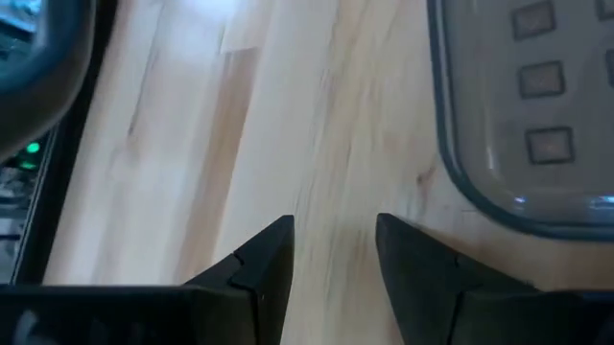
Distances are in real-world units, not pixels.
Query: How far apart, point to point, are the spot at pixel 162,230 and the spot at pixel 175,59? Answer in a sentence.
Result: The distance separating the spot at pixel 162,230 and the spot at pixel 175,59 is roughly 121 millimeters.
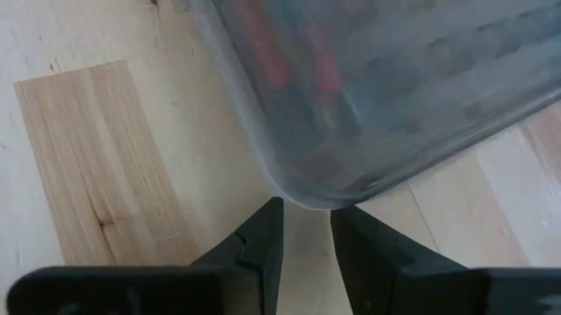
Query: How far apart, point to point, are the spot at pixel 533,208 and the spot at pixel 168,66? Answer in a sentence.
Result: The distance separating the spot at pixel 533,208 and the spot at pixel 168,66 is roughly 189 millimeters.
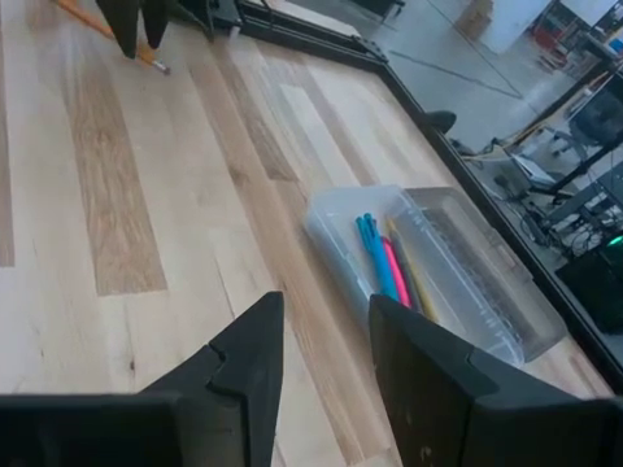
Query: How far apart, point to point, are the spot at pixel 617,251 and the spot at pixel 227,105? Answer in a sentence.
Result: The distance separating the spot at pixel 617,251 and the spot at pixel 227,105 is roughly 2929 millimeters.
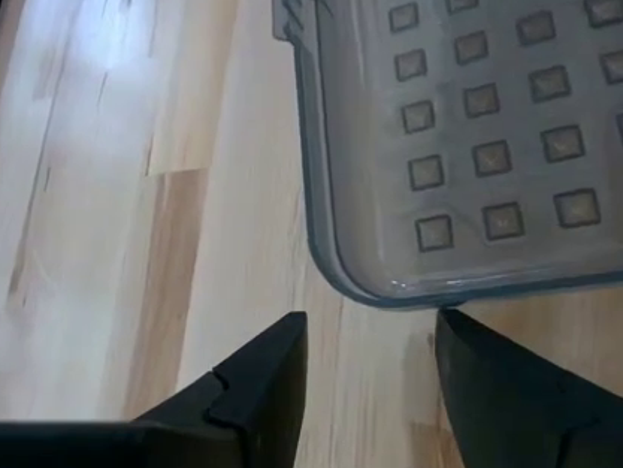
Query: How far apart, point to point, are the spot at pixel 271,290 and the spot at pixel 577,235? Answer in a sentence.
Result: The distance separating the spot at pixel 271,290 and the spot at pixel 577,235 is roughly 98 millimeters.
